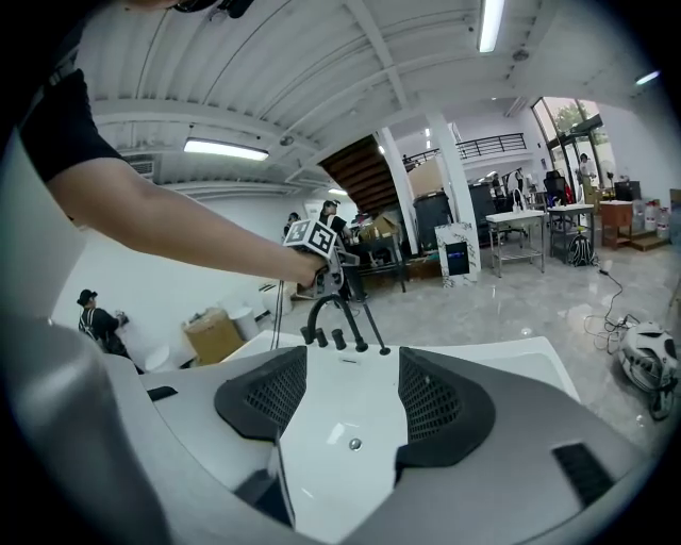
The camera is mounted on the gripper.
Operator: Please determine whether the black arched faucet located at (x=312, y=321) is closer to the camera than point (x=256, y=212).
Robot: yes
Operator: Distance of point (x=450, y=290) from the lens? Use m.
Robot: about 1.95 m
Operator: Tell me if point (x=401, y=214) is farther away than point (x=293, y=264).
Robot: yes
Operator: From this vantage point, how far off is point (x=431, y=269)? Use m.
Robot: about 2.48 m
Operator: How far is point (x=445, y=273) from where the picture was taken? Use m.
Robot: about 1.99 m
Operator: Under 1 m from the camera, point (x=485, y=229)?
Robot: no
